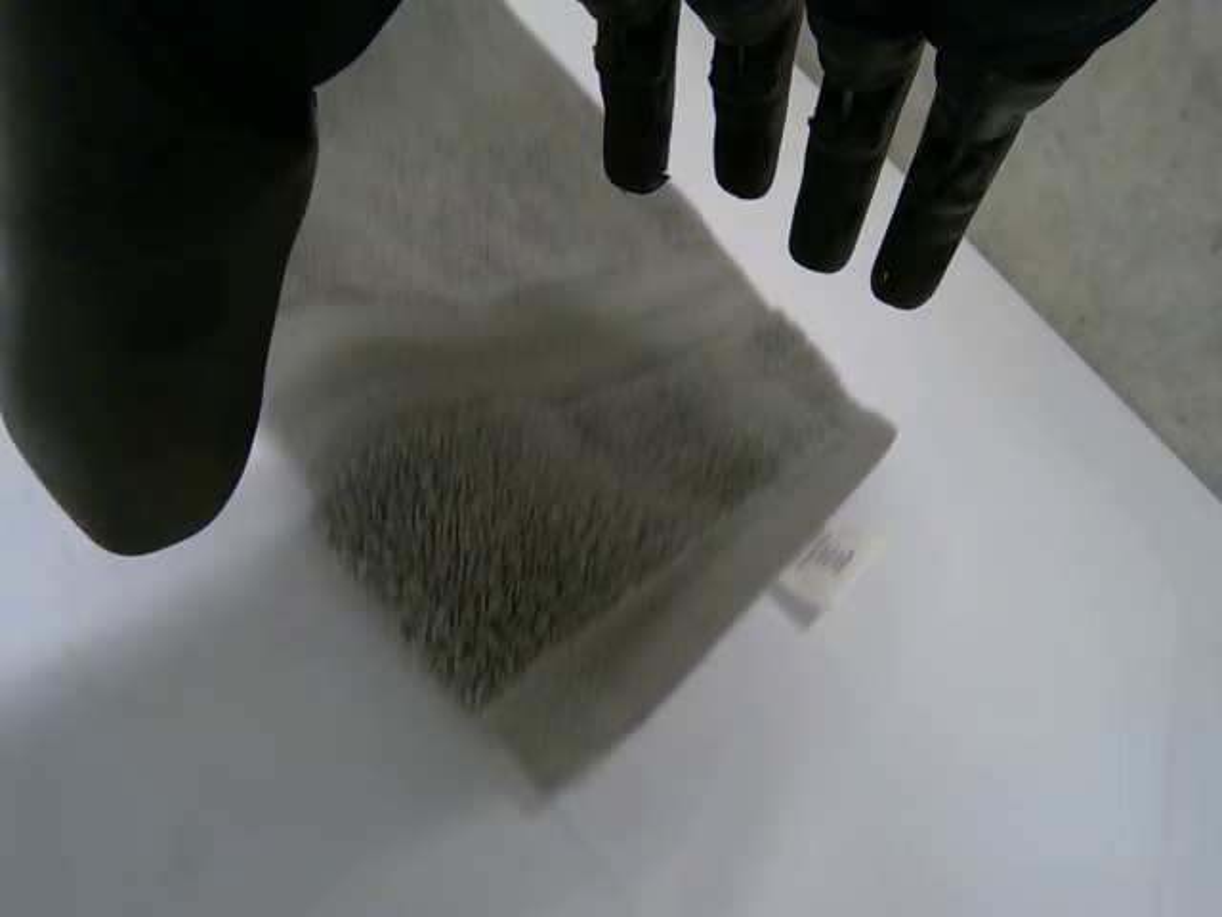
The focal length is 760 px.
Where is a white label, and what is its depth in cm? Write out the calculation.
Location: (842, 553)
Endpoints: (808, 548), (847, 587)
Apparent span = √((847 - 808)² + (587 - 548)²) = 55 px
Physical span ≈ 1.8 cm
Depth = focal length × physical span / apparent span = 760 × 1.8 / 55 = 24.9 cm
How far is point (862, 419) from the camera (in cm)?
31.8
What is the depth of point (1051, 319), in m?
0.551
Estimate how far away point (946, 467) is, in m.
0.333
